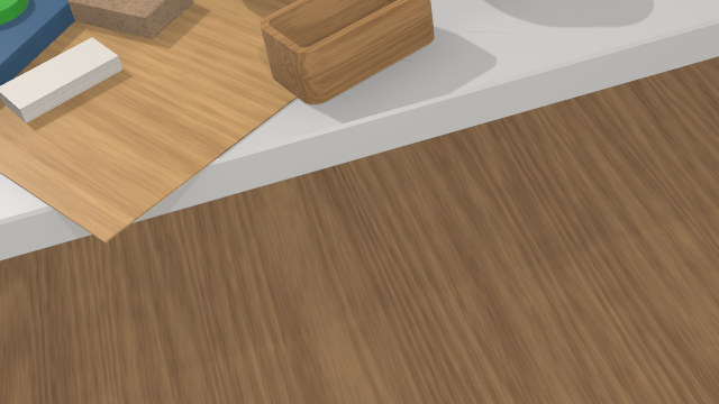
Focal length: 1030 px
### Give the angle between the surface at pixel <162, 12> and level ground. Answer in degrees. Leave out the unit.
89

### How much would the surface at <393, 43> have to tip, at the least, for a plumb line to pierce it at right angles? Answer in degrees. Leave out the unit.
90

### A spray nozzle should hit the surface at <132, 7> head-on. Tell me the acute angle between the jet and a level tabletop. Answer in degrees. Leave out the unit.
89

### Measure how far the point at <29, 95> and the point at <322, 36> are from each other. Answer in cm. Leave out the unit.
18.4

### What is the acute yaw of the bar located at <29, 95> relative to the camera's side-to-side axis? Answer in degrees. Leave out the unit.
41

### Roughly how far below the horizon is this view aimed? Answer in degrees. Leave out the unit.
42

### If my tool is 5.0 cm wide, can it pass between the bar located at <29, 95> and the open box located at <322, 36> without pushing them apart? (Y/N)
Y

